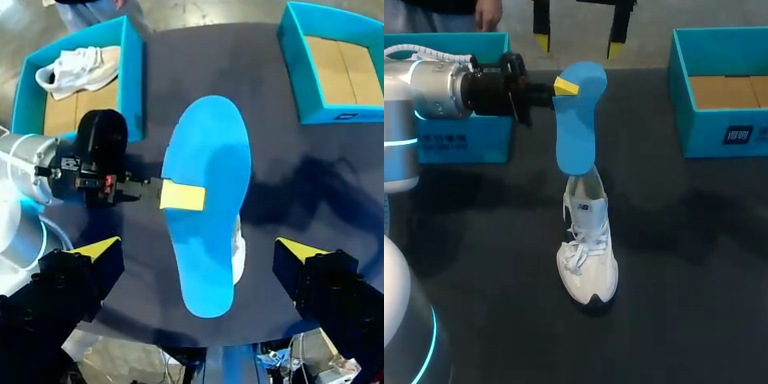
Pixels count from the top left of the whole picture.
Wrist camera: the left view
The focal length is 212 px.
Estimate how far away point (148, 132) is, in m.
0.527
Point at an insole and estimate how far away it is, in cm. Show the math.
Pixel: (205, 169)
Endpoints: (161, 199), (239, 210)
Apparent size = √((239 - 161)² + (210 - 199)²) = 79 px
Real size ≈ 7.3 cm
Distance from the camera = focal length × real size / apparent size = 212 × 7.3 / 79 = 19.6 cm
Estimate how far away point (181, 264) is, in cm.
20.3
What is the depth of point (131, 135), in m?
0.471
